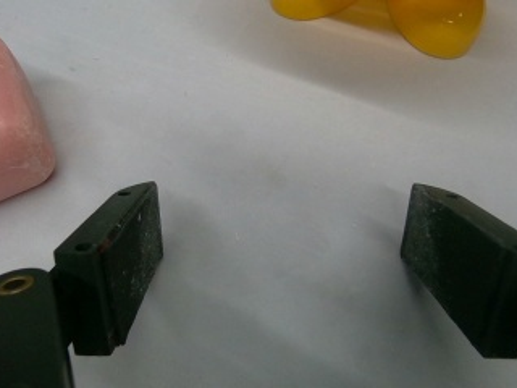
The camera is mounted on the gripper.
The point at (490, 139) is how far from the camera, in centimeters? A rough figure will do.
around 12 cm
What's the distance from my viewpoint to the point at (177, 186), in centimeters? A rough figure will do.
around 11 cm
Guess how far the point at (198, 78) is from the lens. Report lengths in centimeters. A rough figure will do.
around 14 cm
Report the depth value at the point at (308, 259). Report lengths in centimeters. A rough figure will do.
around 10 cm
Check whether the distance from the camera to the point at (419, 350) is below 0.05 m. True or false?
false
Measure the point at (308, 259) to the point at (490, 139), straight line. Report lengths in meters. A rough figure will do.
around 0.08 m
